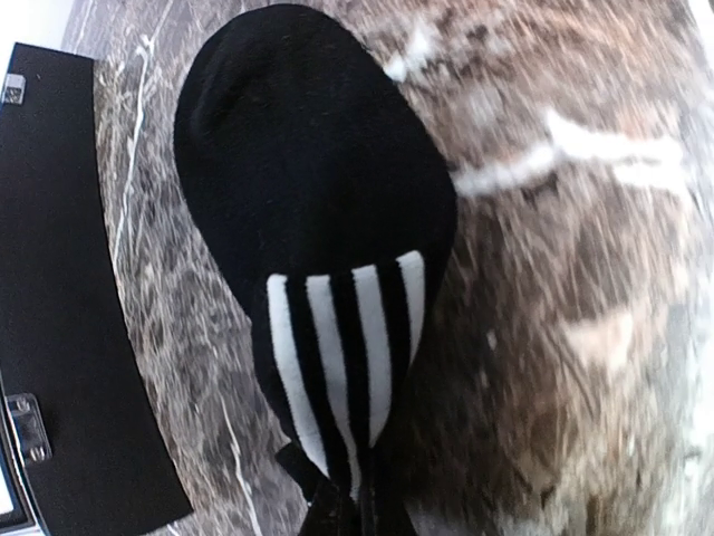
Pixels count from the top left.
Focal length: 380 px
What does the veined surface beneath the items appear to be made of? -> Marble or a marble-like material
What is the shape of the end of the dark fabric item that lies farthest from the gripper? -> The end of the item is rounded.
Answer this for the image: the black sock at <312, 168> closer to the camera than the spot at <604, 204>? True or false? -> false
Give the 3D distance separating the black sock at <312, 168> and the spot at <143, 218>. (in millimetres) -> 117
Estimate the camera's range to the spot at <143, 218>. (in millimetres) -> 167
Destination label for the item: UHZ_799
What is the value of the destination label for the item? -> The destination label is UHZ_799.
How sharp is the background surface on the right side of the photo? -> Blurred, as if by motion
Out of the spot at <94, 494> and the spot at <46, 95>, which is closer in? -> spot at <94, 494>
